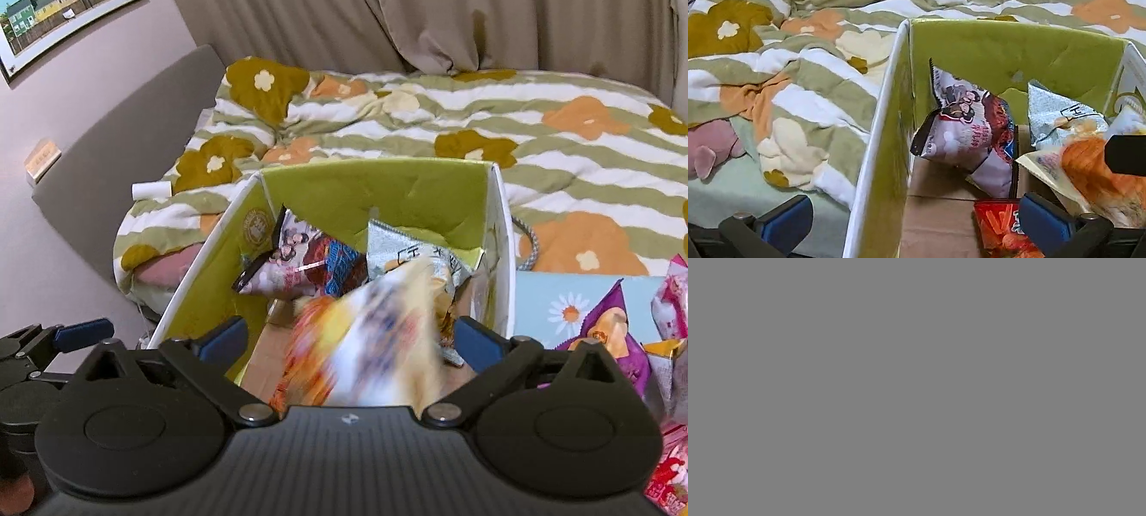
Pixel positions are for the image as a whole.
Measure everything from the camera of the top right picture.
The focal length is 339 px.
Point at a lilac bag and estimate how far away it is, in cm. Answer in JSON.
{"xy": [967, 123], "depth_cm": 27.5}
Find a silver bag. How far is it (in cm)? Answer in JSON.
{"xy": [1058, 114], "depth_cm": 29.9}
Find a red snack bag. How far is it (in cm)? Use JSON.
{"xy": [1001, 237], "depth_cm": 24.3}
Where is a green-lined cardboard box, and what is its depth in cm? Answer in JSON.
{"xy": [1007, 53], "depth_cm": 33.1}
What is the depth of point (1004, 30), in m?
0.317
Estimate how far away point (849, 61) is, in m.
0.763
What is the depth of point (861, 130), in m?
0.592
